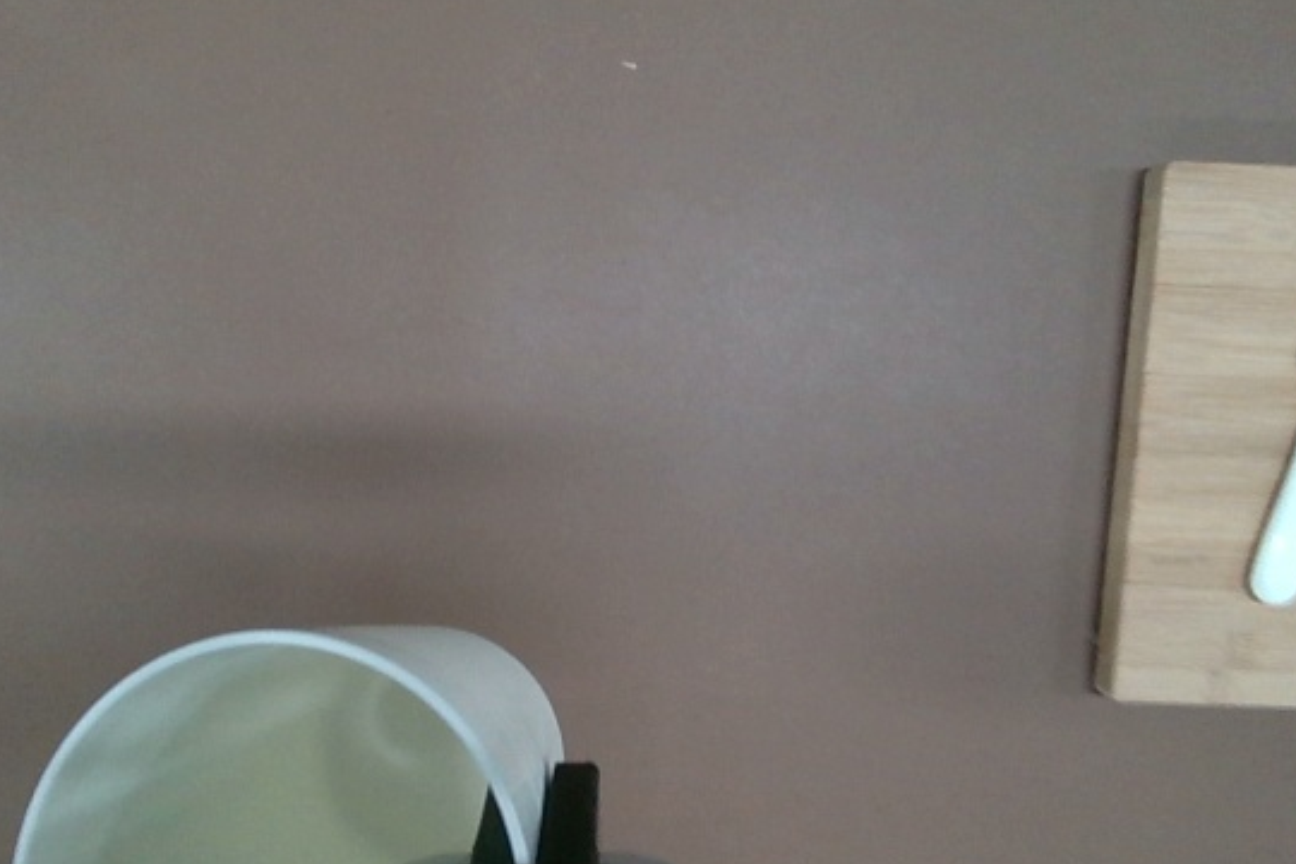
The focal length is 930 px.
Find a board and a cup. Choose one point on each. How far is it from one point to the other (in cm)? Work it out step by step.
Board: pixel (1237, 435), depth ~ 40.3 cm
Cup: pixel (274, 819), depth ~ 18.7 cm
Offset across the image ~ 35.5 cm
Depth offset = 40.3 - 18.7 = 21.6 cm
Total distance = sqrt(offset across the image**2 + depth offset**2) = sqrt(35.5**2 + 21.6**2) = 41.6 cm
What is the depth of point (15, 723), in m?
0.414
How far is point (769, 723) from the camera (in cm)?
42.4
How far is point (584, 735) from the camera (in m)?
0.422
